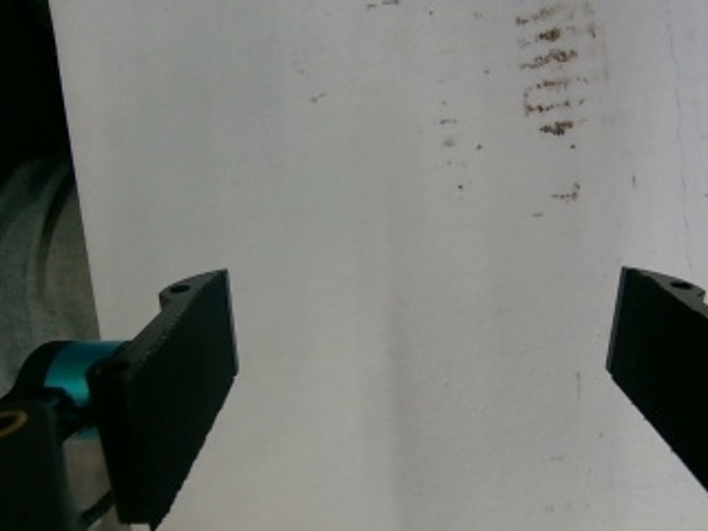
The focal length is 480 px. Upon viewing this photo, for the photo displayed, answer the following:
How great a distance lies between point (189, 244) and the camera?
239mm

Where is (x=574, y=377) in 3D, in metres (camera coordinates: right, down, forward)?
(0.113, 0.057, 0.242)

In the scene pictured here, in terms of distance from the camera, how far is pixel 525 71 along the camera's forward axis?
0.23 m

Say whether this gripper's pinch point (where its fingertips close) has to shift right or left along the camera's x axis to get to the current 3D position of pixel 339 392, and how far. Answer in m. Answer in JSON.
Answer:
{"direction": "left", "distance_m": 0.020}

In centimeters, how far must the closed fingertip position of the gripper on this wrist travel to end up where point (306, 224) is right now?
13.4

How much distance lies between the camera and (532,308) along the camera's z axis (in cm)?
24.0

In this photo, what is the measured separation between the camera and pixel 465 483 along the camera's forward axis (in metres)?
0.24

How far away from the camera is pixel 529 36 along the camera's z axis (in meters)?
0.23

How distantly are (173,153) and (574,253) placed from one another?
0.20 meters

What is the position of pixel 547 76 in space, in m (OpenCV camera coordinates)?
(0.095, -0.093, 0.232)

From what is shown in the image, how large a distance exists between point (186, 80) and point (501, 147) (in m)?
0.16

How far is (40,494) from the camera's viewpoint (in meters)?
0.05

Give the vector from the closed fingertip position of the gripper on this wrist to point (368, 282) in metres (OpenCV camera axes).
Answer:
(-0.006, 0.002, 0.128)

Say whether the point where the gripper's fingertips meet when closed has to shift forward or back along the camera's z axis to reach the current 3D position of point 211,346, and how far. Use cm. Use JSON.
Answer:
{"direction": "back", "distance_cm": 1.8}

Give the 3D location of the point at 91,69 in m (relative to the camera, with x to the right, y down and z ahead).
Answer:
(-0.126, -0.094, 0.235)

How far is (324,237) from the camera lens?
0.783ft

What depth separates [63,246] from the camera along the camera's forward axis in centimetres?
32.6

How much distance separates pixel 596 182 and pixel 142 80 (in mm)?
228

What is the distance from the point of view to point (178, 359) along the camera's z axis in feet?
0.26

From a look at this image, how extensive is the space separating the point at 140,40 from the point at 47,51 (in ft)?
0.46

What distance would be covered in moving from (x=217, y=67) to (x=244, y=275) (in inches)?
4.00

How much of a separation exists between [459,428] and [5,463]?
0.719 feet
